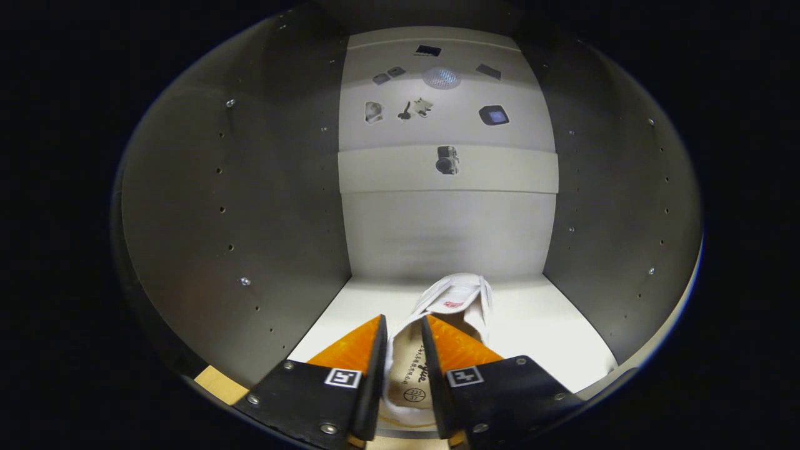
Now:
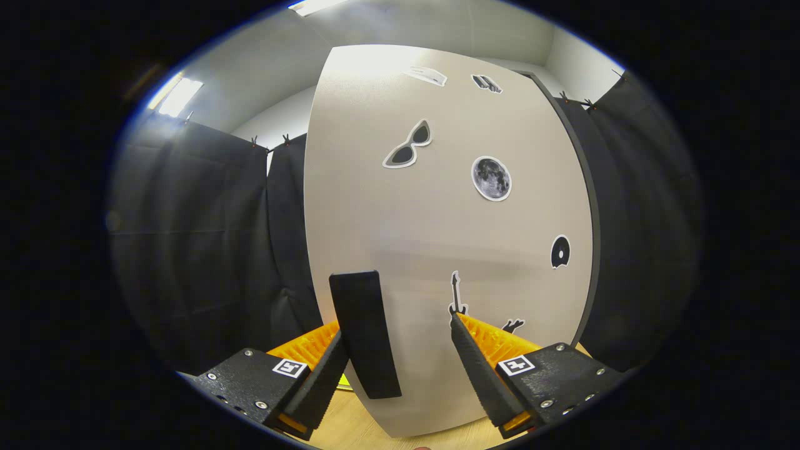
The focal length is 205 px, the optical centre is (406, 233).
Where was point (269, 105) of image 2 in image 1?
out of view
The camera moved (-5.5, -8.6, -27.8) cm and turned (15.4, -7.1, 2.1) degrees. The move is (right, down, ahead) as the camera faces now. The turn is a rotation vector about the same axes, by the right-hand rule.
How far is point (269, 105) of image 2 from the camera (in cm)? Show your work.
In image 1: out of view, so can't triangulate
Depth: about 133.2 cm
